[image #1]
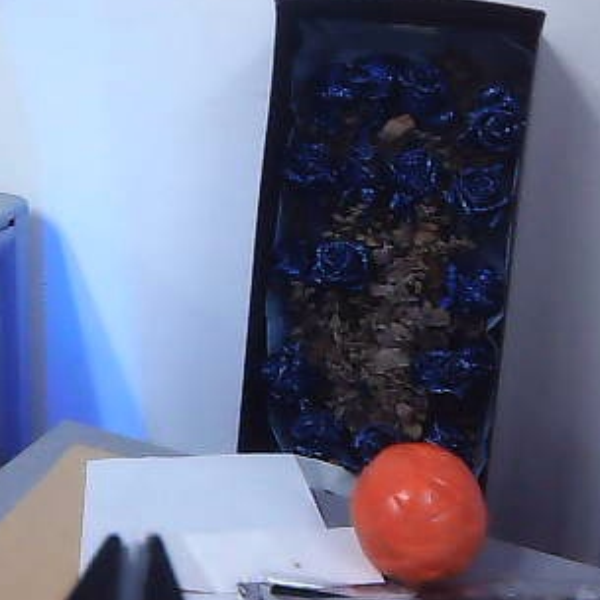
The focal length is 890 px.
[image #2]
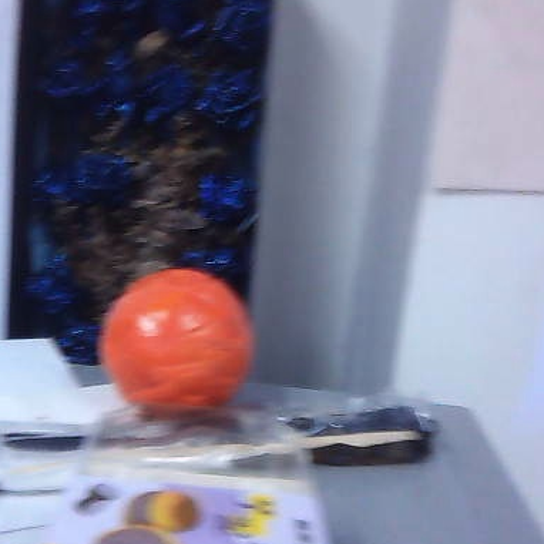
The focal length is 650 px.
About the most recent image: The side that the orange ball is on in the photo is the left.
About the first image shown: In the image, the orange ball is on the right.
